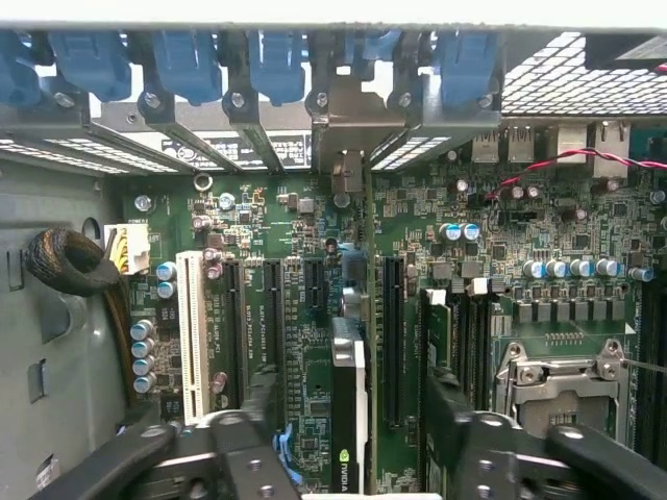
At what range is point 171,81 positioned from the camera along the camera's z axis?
87 mm

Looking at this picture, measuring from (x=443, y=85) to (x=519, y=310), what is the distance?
155mm

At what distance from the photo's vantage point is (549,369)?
0.219 metres

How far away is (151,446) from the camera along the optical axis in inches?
3.38

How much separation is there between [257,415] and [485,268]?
0.154m

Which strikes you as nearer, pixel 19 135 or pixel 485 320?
pixel 19 135

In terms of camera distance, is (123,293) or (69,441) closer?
(69,441)

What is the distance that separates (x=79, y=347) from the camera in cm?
17.8

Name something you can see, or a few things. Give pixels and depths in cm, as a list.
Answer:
- gpu [347,458]: 14.5 cm
- green motherboard [292,313]: 21.3 cm
- processor socket [563,385]: 21.9 cm

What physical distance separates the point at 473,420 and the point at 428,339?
0.108 metres

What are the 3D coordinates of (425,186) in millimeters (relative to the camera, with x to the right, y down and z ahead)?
(48, -35, 211)

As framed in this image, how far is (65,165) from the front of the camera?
156 mm

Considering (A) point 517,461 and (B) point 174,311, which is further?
(B) point 174,311

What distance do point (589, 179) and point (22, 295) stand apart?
26.1cm

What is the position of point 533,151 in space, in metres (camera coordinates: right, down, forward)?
(0.097, -0.050, 0.198)

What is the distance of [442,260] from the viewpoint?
215mm

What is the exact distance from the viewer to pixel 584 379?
0.721ft

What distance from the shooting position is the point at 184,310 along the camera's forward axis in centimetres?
19.7
